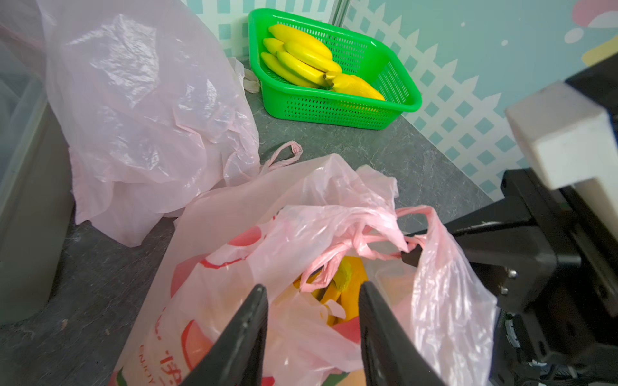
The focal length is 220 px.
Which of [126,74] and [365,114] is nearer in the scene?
[126,74]

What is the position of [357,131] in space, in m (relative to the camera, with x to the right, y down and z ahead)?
(0.109, -0.127, 0.521)

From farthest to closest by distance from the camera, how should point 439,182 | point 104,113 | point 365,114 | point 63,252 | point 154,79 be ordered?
1. point 439,182
2. point 365,114
3. point 63,252
4. point 154,79
5. point 104,113

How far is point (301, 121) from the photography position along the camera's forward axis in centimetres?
46.7

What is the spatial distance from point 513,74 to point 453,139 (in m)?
0.173

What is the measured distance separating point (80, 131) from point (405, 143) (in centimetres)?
57.2

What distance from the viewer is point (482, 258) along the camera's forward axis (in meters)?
0.135

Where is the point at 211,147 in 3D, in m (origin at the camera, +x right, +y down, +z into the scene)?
(-0.110, -0.041, 0.238)

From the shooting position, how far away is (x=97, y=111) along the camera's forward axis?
16.1 cm

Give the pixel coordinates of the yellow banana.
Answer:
(349, 278)

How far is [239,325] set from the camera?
0.234 ft

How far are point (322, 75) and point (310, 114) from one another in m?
0.106

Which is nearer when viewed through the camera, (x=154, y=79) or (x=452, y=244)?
(x=452, y=244)

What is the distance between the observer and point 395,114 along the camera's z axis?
488 mm

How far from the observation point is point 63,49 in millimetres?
156

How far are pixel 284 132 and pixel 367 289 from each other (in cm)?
39.1

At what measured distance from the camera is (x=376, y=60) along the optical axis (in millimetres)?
606

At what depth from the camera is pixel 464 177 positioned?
55.2 cm
